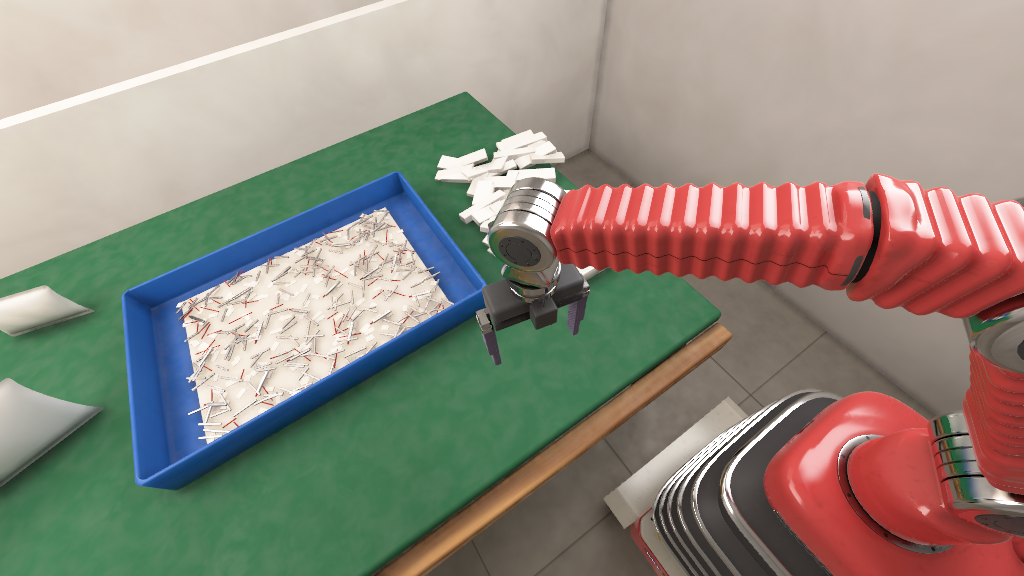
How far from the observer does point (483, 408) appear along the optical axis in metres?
0.85

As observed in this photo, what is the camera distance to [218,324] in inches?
38.89

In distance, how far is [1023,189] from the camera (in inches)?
39.59

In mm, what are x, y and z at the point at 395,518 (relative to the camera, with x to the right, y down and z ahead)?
(-226, 447, 742)

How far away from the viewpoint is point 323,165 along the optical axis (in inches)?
53.54

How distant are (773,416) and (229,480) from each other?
123.7 centimetres

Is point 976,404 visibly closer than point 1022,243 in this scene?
No

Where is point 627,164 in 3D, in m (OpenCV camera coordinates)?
(0.677, -0.724, 2.245)

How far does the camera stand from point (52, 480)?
0.82 metres

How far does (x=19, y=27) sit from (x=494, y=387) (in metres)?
1.90

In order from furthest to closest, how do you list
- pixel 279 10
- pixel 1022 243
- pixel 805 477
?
pixel 279 10 > pixel 805 477 > pixel 1022 243

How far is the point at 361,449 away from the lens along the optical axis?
0.82m

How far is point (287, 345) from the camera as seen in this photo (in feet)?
3.09

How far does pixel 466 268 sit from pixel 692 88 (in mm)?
1382

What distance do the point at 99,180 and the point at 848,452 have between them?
2079mm

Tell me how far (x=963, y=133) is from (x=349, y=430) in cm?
176.4

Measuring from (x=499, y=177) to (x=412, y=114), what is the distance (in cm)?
54.8

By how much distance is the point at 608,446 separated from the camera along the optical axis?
148.1cm

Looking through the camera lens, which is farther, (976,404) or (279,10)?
(279,10)

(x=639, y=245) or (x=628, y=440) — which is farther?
(x=628, y=440)

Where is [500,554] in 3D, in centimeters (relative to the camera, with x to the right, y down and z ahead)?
(-3.9, 91.2, 131.1)

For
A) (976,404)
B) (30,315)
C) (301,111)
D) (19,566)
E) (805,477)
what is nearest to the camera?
(976,404)

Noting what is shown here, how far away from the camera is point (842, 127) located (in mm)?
1272
